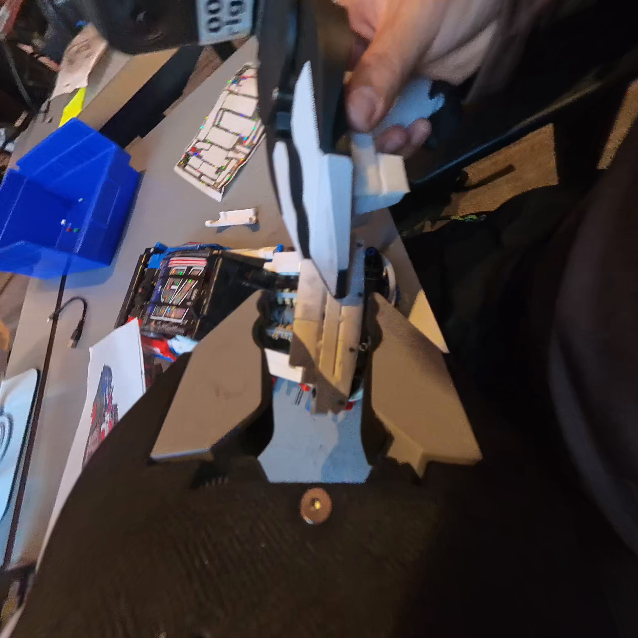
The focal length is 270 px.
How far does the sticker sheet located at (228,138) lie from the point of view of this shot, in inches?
14.9 inches from the camera.

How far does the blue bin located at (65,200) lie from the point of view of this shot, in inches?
23.4 inches from the camera.

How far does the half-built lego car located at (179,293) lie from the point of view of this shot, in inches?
8.6 inches from the camera.

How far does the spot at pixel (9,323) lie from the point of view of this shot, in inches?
87.7 inches from the camera.

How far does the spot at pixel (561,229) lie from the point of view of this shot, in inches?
7.8 inches from the camera.

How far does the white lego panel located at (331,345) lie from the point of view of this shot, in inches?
5.7 inches from the camera.

